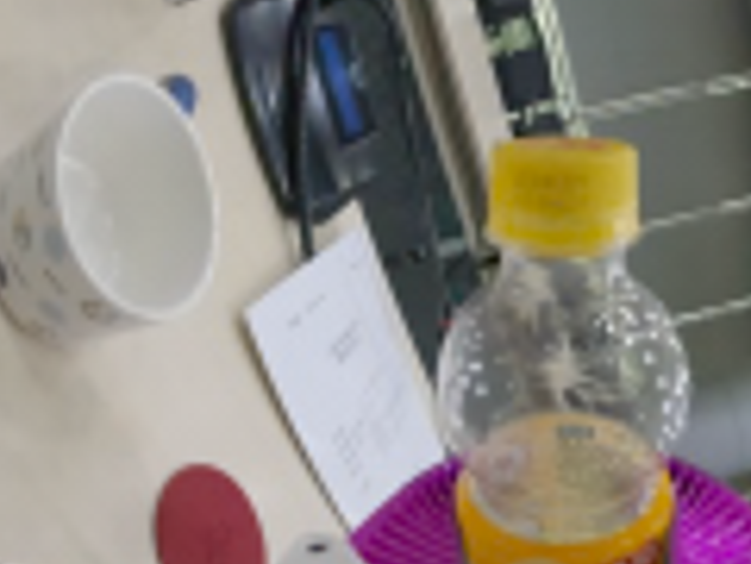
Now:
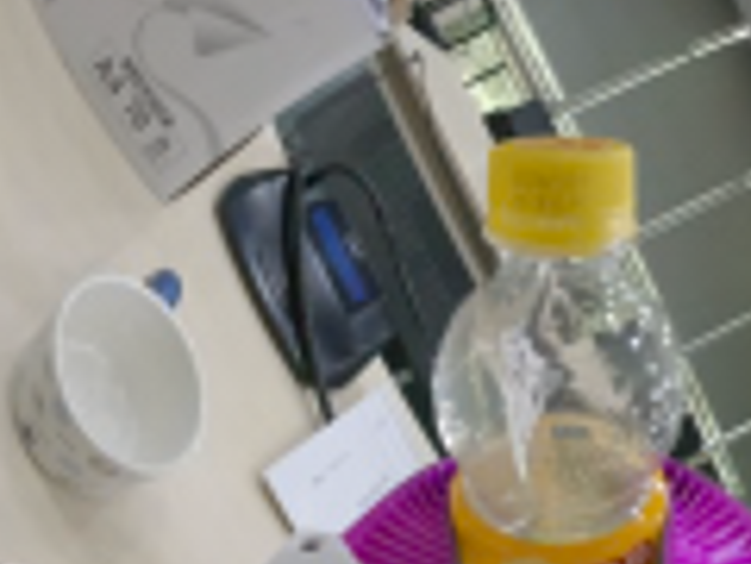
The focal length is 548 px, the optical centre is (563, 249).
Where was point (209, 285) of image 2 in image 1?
[209, 98]
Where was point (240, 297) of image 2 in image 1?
[235, 115]
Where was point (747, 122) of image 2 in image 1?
[722, 32]
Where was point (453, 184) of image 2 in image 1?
[430, 32]
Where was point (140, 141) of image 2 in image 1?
out of view
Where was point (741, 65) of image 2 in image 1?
out of view
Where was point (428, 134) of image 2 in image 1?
out of view
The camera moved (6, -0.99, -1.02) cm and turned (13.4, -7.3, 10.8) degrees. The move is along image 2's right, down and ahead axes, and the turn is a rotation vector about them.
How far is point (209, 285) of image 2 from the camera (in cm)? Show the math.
Same point in image 1: (209, 98)
Lens distortion: too large to triangulate
Estimated depth ≈ 36.0 cm
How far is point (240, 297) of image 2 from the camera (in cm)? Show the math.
Same point in image 1: (235, 115)
Lens distortion: too large to triangulate
Estimated depth ≈ 39.4 cm
